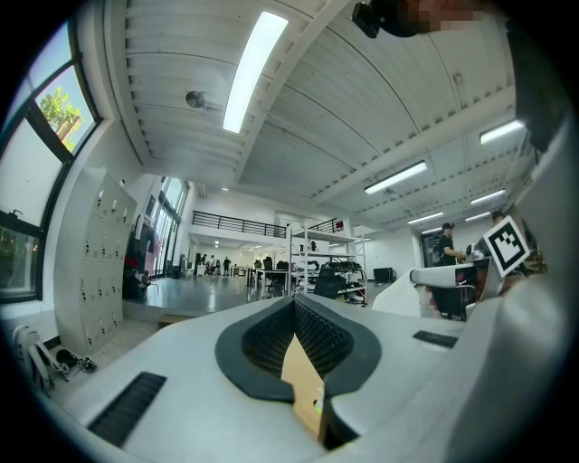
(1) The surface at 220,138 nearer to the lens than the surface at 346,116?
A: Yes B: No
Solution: B
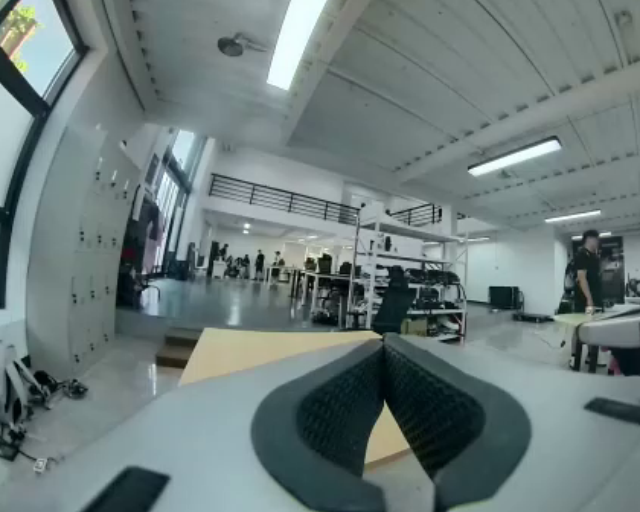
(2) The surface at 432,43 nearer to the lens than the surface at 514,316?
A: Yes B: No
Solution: A
